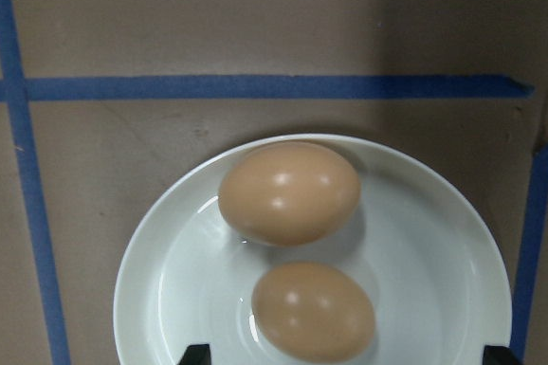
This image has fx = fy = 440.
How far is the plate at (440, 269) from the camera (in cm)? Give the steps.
Physical span ≈ 17.6 cm
Edges: (116, 287), (509, 287)
Span in the image = 509 - 116 = 393 px
Depth = focal length · physical span / span in the image = 440 · 17.6 / 393 = 19.7 cm
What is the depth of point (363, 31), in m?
0.186
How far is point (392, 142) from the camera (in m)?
0.199
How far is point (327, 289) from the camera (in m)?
0.187
